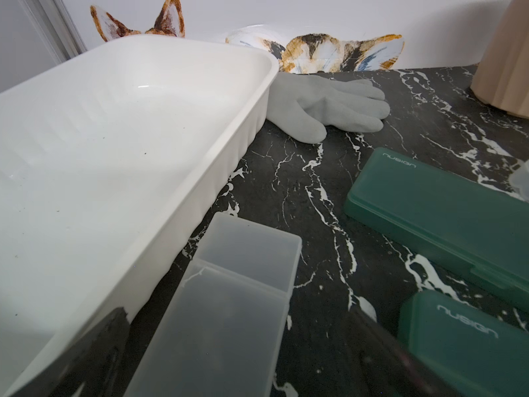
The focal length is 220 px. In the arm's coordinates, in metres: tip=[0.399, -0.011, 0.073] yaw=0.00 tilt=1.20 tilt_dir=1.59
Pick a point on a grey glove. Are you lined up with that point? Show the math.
Grey glove: pixel (312, 102)
Where the gripper would land if lowered straight down: (243, 346)
Offset right in the image ≈ 0.091 m
Offset up in the image ≈ 0.232 m
Image right, in the arm's axes = (cos(yaw), sin(yaw)) = (cos(0.00), sin(0.00)) = (1.000, 0.000)
Image up, in the arm's axes = (-sin(yaw), cos(yaw)) = (0.000, 1.000)
Move = offset right × image right + offset up × image up = 0.091 × (1.000, 0.000) + 0.232 × (0.000, 1.000) = (0.091, 0.232) m
Goal = tip + move = (0.399, -0.011) + (0.091, 0.232) = (0.490, 0.221) m
Length of the move = √(0.091² + 0.232²) = 0.249 m
Lined up (within 0.02 m)? 0.249 ≥ 0.02, so no
